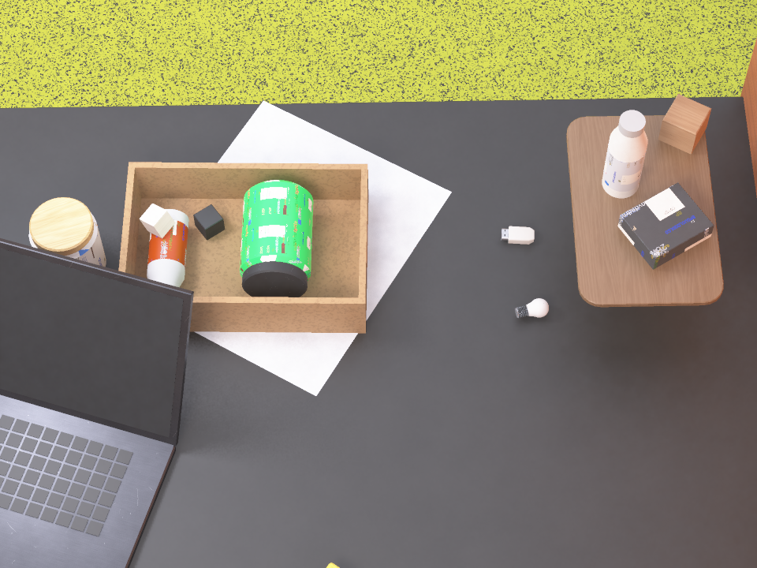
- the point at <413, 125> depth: 2.47 m.
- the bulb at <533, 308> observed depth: 2.31 m.
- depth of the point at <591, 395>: 2.27 m.
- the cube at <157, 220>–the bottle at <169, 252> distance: 0.04 m.
